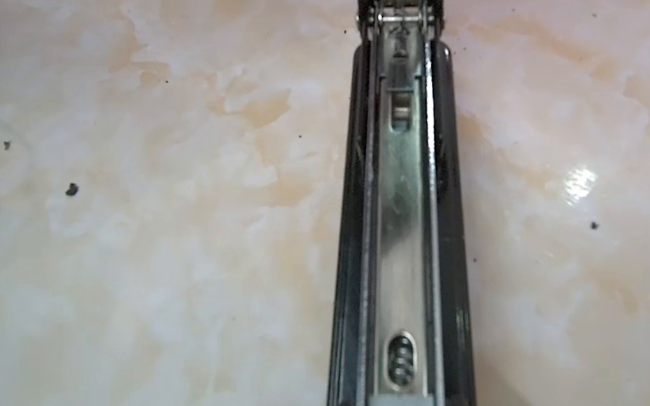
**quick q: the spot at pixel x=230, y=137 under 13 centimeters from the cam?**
Nope.

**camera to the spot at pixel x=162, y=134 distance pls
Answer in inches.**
7.7 inches.

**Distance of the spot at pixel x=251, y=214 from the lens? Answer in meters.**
0.166 meters.

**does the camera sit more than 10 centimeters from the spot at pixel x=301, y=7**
Yep.

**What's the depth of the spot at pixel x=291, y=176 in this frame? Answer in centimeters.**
16.9 centimeters.

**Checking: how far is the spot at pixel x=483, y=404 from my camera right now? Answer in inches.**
4.7 inches.

